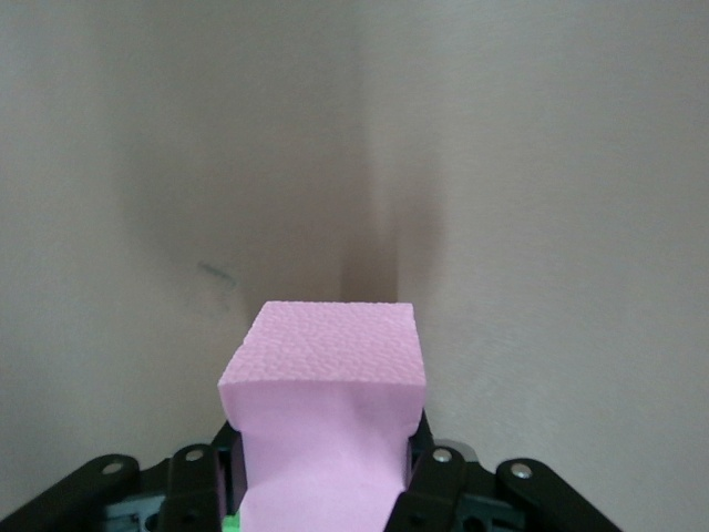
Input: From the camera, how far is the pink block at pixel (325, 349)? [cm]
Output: Close to 13cm.
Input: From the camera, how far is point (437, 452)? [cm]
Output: Close to 12cm.
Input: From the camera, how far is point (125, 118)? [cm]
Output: Close to 19cm.
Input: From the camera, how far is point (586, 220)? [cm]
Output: Close to 18cm.
